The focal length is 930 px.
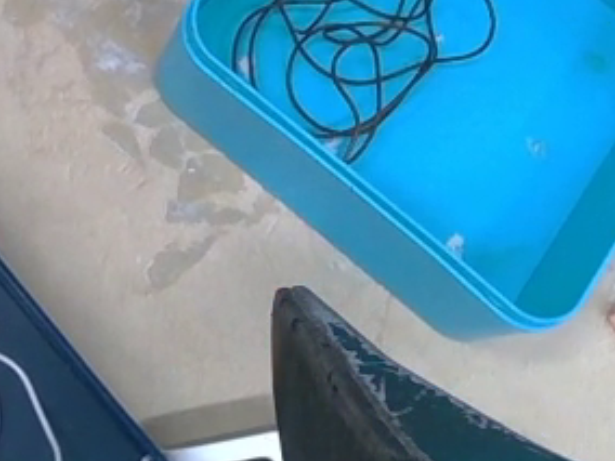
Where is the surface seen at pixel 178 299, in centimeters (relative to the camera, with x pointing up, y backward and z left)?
(-2.8, -37.3, 5.3)

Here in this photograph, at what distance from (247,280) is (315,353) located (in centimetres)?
27.1

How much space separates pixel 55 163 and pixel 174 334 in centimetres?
8.4

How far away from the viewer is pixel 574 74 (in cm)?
45.5

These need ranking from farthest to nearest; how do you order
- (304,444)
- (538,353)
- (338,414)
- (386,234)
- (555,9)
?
(555,9) > (538,353) > (386,234) > (304,444) > (338,414)

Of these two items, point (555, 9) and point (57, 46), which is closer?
point (57, 46)

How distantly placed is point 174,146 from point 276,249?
6.0 cm

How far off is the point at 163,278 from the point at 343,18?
14.3 cm

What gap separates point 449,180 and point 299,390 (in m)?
0.307

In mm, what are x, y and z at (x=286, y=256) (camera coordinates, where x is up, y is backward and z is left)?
(-10, -392, 10)

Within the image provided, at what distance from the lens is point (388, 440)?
0.088m

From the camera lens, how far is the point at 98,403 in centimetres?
35.0

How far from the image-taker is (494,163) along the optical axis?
0.431m

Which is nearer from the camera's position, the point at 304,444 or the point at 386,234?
the point at 304,444

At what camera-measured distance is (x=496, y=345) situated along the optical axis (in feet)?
1.367

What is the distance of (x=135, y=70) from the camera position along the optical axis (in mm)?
385

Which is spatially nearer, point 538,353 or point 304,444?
point 304,444

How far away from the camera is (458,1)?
0.441m

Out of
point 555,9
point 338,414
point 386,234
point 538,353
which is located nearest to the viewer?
point 338,414

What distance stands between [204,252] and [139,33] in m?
0.098

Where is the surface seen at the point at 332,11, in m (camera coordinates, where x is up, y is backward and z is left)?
(0.098, -0.417, -0.010)

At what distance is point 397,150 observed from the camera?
1.366ft

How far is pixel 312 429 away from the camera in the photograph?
11.5 centimetres
